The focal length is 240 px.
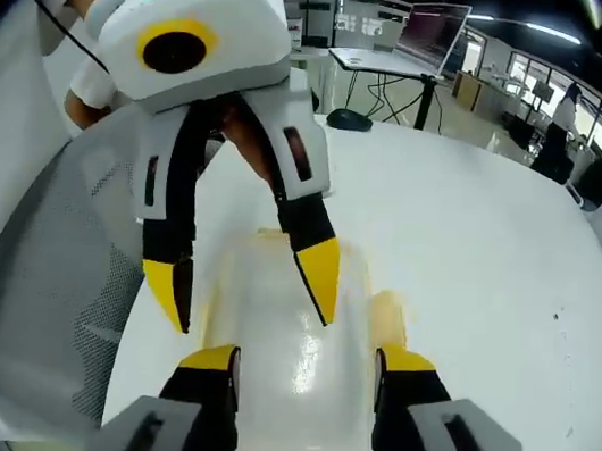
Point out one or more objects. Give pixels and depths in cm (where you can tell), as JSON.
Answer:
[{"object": "mouse", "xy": [348, 117], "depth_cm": 48.6}, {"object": "laptop", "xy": [431, 34]}, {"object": "container", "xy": [290, 340], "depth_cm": 20.2}, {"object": "flared latch", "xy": [387, 311], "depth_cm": 21.5}]

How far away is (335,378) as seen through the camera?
0.581 ft

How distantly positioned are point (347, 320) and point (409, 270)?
99 mm

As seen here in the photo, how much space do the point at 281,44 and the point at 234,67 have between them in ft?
0.068

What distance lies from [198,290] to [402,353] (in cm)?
20.9

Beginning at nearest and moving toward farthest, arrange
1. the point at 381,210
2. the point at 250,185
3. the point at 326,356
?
the point at 326,356 < the point at 381,210 < the point at 250,185

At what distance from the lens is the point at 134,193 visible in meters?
0.107

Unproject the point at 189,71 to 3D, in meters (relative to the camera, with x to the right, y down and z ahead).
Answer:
(-0.045, -0.063, 0.074)

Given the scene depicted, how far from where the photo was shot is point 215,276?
0.802 ft

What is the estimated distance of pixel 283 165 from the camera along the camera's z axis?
0.107 m

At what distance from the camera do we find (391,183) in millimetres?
364

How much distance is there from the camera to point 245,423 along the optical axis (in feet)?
0.480

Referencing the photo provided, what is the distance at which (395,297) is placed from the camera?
232 millimetres

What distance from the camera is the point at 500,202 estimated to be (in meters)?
0.356

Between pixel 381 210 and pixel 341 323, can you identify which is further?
pixel 381 210

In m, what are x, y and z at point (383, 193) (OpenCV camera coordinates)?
(0.124, -0.048, 0.344)

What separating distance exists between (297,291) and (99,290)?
244mm

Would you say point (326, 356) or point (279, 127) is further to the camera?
point (326, 356)
